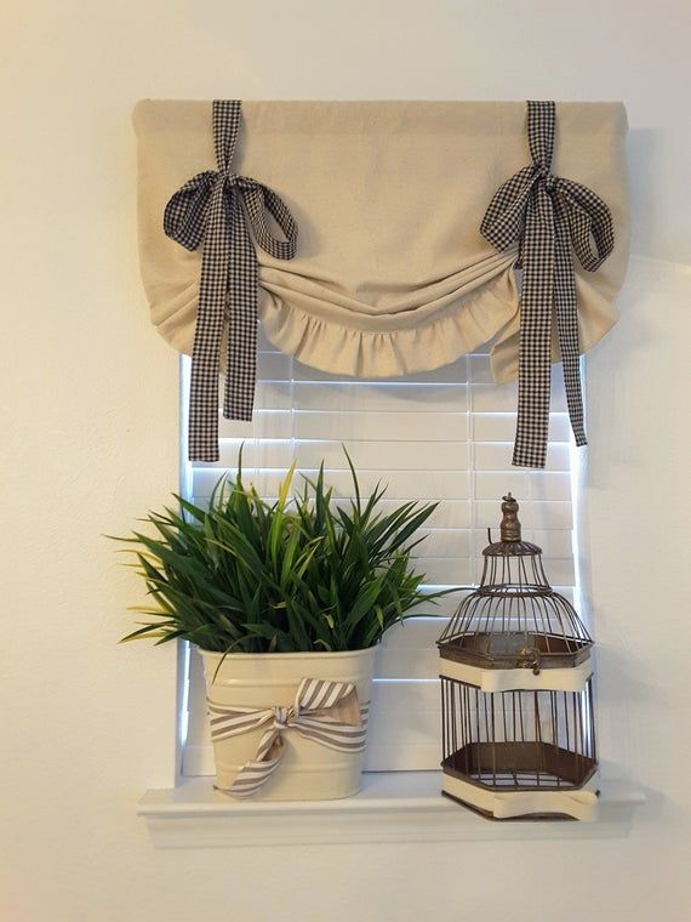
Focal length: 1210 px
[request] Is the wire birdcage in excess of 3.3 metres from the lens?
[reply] No.
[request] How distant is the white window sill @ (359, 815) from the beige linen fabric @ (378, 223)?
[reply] Approx. 0.8 metres.
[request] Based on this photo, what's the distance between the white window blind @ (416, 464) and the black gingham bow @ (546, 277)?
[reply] Approx. 0.3 metres.
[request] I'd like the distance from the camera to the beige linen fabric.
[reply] Approx. 1.7 metres.
